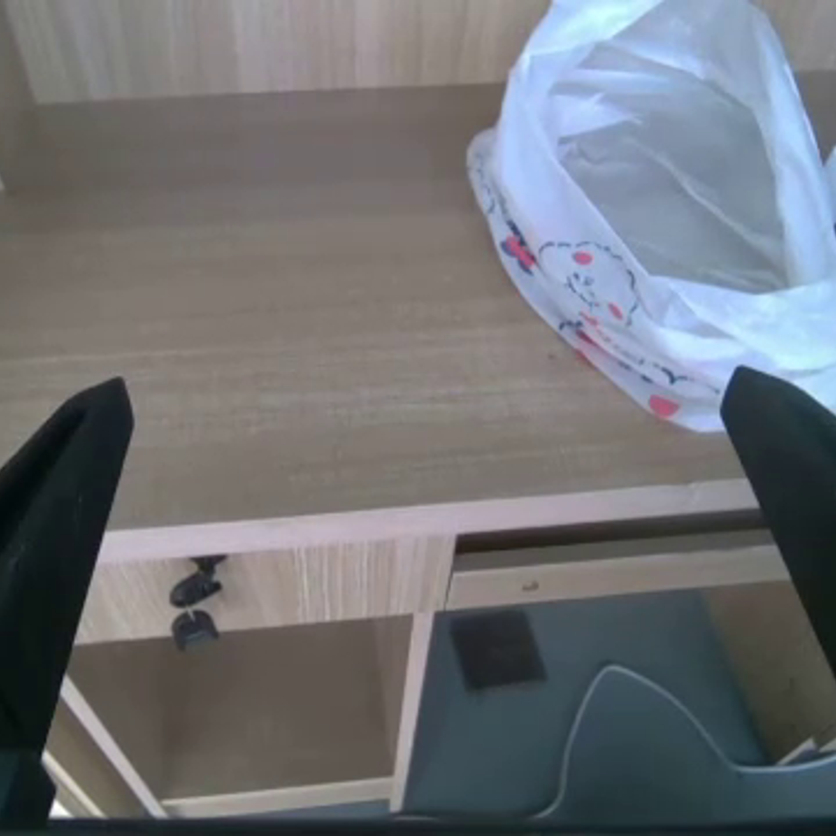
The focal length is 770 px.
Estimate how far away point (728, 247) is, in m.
0.540
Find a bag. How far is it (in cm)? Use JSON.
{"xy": [644, 166], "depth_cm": 60.0}
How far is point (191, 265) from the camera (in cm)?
52.6
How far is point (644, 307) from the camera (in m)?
0.403
